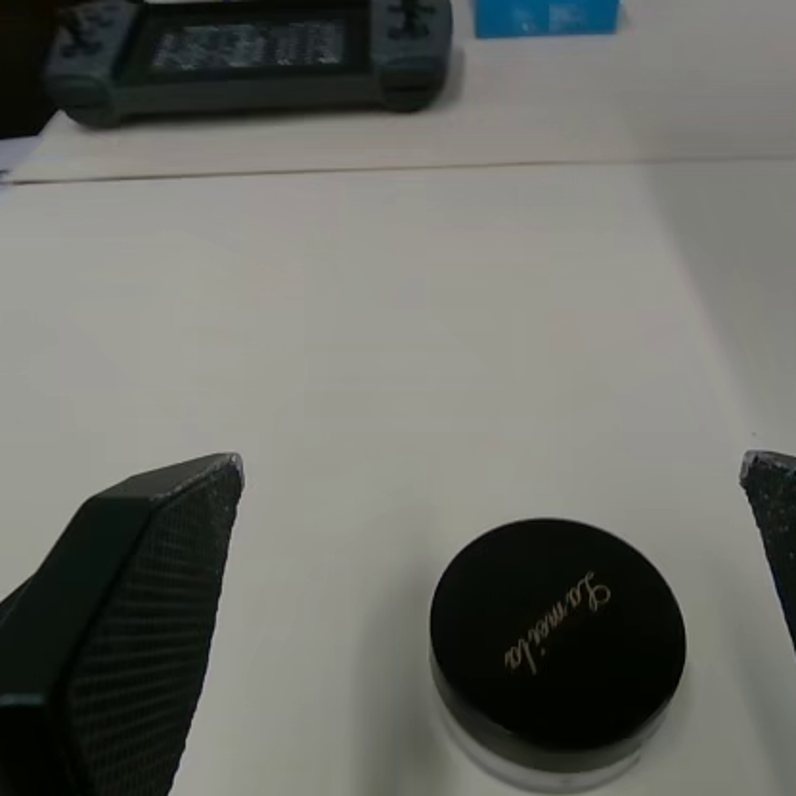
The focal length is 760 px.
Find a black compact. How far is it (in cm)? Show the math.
Location: (555, 622)
Endpoints: (558, 521), (558, 791)
Size in pixels = 791 - 521 = 270 px
Physical size ≈ 5.6 cm
Depth = focal length × physical size / size in pixels = 760 × 5.6 / 270 = 15.8 cm
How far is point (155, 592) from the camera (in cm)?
7.2
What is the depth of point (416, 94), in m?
0.382
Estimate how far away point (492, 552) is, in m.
0.173
